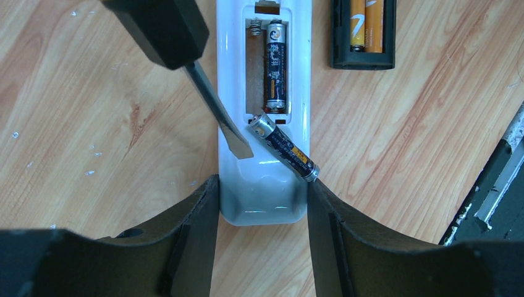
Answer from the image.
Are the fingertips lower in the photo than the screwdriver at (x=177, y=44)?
Yes.
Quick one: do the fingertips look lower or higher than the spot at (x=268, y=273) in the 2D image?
In the 2D image, the fingertips appear higher than the spot at (x=268, y=273).
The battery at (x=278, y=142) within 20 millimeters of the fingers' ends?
no
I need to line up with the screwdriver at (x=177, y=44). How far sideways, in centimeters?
About 1.5 centimeters to the left, I think.
